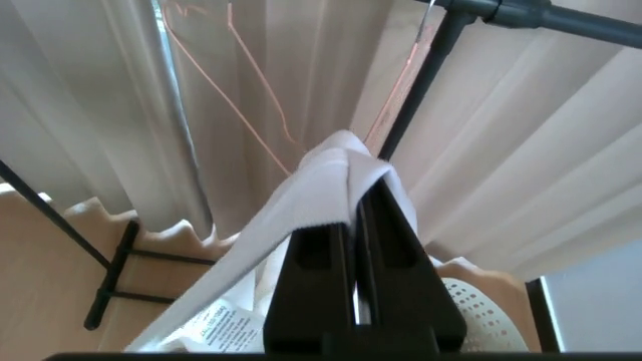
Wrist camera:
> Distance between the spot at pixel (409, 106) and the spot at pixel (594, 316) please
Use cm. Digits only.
127.7
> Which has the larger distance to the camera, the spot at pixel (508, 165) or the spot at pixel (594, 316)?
spot at pixel (594, 316)
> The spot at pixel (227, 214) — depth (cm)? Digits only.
118.9
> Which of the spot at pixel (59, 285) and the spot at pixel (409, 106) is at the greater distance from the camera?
spot at pixel (59, 285)
